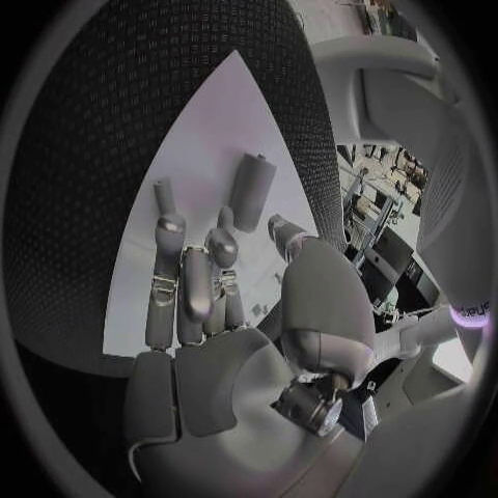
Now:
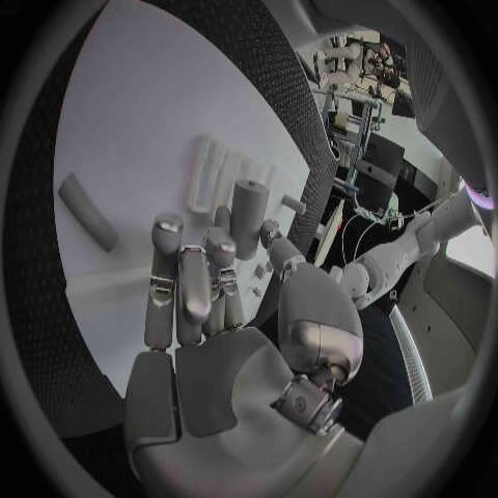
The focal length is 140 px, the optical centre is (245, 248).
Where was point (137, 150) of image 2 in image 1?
[213, 189]
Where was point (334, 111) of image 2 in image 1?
[359, 195]
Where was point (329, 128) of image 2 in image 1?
[350, 208]
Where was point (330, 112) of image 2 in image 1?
[355, 194]
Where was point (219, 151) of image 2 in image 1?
[261, 214]
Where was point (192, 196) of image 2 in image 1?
[234, 237]
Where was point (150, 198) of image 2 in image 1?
[208, 224]
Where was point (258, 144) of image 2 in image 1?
[288, 218]
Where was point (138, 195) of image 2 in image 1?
[202, 218]
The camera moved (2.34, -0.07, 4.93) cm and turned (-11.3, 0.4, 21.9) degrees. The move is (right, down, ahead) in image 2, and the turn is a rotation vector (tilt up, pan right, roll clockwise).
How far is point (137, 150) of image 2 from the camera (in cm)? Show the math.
In image 1: (213, 189)
Lens distortion: too large to triangulate
Depth ≈ 7.1 cm
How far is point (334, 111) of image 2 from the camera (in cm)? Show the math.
In image 1: (359, 195)
Lens distortion: too large to triangulate
Depth ≈ 85.0 cm
